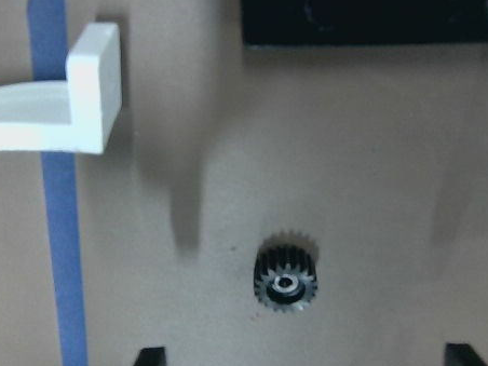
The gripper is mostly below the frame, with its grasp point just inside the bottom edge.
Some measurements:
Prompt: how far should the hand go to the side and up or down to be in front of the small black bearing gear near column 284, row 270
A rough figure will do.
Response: Left by 0 cm, up by 2 cm.

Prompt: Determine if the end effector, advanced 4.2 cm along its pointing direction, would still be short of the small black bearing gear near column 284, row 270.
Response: No.

